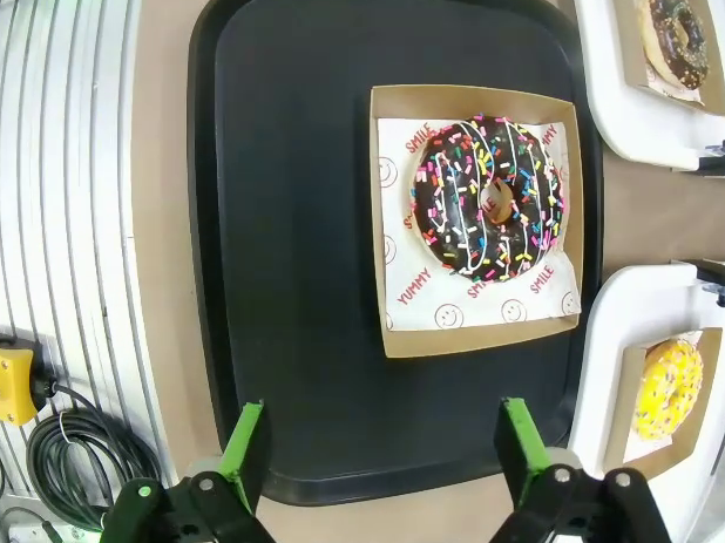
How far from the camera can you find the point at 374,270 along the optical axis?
0.23 m

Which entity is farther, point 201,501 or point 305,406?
point 305,406

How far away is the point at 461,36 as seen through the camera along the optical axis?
0.700ft

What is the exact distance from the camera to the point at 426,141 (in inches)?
8.81

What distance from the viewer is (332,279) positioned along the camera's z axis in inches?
8.97

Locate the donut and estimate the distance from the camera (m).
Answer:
(485, 199), 0.221 m

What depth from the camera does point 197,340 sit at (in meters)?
0.23

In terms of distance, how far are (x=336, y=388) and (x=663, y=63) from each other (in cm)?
31.9

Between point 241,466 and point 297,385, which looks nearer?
point 241,466

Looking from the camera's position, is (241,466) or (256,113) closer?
(241,466)

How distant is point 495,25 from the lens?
0.700 ft

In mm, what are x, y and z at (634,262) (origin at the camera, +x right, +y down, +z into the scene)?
(206, -8, 280)

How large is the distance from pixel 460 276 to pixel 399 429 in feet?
0.32

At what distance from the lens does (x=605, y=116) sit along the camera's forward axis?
0.24 metres

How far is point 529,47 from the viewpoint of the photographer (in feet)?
0.71

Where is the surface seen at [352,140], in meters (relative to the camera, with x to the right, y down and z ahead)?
(-0.005, -0.069, 0.219)

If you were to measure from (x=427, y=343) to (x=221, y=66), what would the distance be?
7.57 inches

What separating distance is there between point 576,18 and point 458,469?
31.4cm
